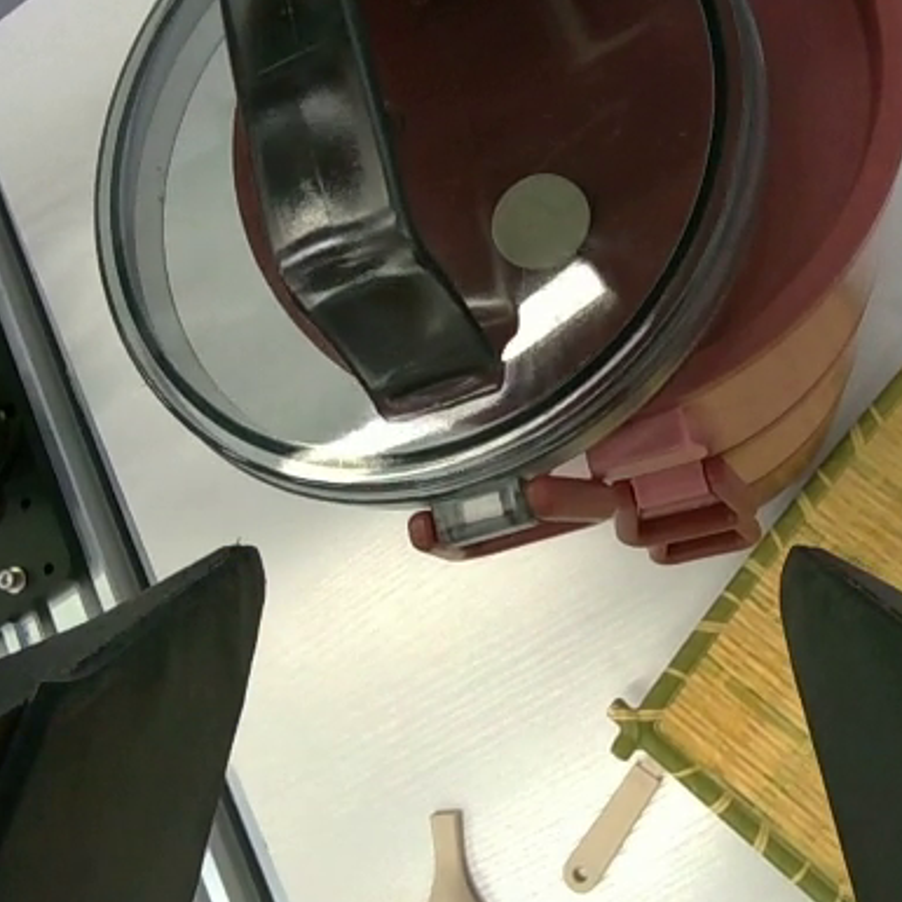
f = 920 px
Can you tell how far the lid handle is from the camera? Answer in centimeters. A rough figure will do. 15
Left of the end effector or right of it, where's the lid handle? left
